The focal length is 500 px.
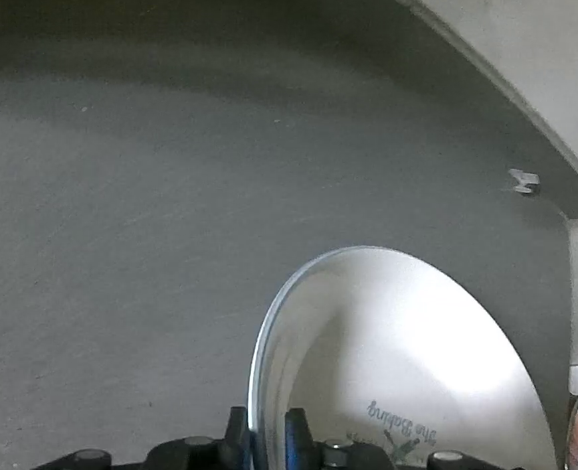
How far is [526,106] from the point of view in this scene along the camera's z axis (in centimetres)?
35.2

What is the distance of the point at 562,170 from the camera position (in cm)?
39.0

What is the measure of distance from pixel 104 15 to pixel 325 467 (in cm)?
23.2

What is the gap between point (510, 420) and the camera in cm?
20.3

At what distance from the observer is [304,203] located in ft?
0.840

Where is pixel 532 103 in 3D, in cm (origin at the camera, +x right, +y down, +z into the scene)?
(19.3, -10.9, 35.3)

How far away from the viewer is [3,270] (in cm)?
16.7

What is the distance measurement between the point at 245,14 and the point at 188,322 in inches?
7.30

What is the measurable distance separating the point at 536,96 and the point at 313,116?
0.196 m

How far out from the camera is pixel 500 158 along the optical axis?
0.394 meters

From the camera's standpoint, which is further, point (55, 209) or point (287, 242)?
point (287, 242)

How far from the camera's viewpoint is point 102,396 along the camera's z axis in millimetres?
173

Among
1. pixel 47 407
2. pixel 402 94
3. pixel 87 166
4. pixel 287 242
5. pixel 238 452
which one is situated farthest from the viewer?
pixel 402 94

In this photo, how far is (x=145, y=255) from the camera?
0.659 feet

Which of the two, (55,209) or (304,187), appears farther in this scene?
(304,187)

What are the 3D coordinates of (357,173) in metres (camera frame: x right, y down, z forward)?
(0.040, -0.036, 0.286)

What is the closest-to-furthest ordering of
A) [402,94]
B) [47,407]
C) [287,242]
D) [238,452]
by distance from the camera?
[238,452] < [47,407] < [287,242] < [402,94]

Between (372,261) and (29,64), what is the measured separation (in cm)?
17.6

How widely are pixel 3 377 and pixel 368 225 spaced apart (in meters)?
0.201

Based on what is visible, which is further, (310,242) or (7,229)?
(310,242)

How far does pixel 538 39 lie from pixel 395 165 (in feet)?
0.477

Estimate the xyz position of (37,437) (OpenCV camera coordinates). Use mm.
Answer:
(-93, 72, 154)

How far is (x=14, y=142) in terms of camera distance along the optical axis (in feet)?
0.603
